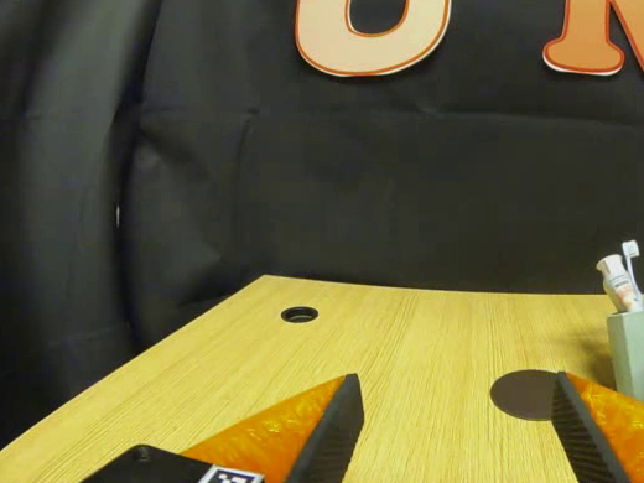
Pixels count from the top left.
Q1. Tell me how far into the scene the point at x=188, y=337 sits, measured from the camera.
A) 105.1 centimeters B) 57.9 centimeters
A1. B

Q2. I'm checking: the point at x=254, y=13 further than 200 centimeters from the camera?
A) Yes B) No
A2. B

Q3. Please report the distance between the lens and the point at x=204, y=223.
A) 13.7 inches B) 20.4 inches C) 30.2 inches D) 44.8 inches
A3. C

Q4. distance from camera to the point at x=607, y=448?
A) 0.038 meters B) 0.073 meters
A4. B

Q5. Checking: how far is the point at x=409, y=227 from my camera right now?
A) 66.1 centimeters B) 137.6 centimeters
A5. A

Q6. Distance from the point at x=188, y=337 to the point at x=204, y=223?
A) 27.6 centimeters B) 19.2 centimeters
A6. A

